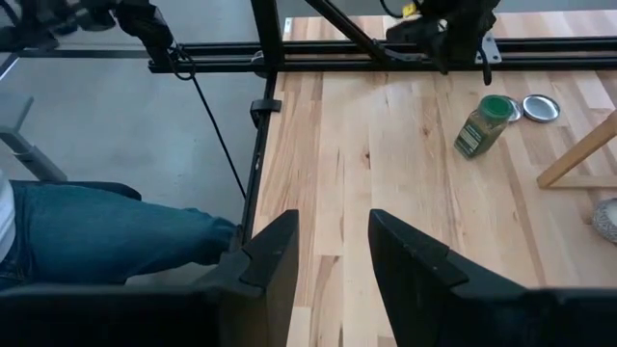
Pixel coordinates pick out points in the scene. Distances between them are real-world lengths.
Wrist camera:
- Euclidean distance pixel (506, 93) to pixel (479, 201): 0.247m
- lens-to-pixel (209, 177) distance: 1.395m
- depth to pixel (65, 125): 1.619m
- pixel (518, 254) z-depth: 0.442m
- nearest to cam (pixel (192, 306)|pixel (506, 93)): pixel (192, 306)
